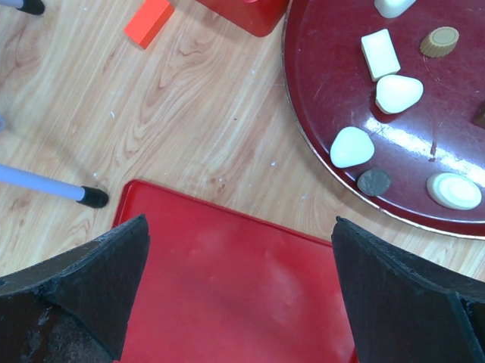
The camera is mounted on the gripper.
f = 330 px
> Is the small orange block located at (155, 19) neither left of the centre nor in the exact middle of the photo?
no
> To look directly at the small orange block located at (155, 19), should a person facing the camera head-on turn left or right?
right
